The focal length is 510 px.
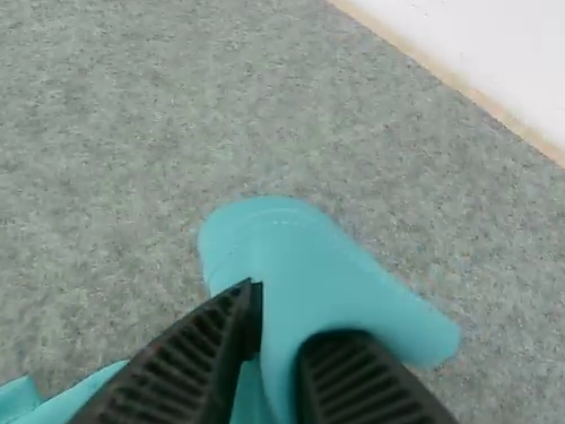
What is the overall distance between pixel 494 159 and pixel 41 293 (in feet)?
0.85

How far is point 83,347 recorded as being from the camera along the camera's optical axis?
20.8 cm

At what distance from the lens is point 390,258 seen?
259 mm

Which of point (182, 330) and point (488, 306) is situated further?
point (488, 306)

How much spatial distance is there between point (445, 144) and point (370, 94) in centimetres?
5.8

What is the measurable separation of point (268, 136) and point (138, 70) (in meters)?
0.09

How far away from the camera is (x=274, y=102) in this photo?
0.31 meters

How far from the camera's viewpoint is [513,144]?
0.33 meters

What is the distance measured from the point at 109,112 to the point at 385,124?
16.2 centimetres

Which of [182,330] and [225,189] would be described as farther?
[225,189]

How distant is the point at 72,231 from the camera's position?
23.9cm

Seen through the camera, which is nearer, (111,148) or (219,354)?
(219,354)

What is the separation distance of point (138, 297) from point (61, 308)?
3.0cm

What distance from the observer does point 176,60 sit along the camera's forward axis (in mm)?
322

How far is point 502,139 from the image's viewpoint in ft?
1.08

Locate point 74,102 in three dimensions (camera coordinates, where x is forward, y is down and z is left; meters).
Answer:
(0.287, -0.060, 0.114)

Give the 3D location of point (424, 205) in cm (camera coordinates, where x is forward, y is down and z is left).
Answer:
(28.4, -0.4, -7.9)

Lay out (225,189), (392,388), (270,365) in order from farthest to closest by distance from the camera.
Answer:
(225,189) → (270,365) → (392,388)

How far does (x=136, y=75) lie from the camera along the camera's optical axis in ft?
1.01

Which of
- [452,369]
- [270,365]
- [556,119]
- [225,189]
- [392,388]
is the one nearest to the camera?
[392,388]

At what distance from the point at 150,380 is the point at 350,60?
299 mm

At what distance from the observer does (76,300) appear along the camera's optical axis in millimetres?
220

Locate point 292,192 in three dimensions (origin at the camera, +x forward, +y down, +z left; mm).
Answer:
(274, -10, -5)
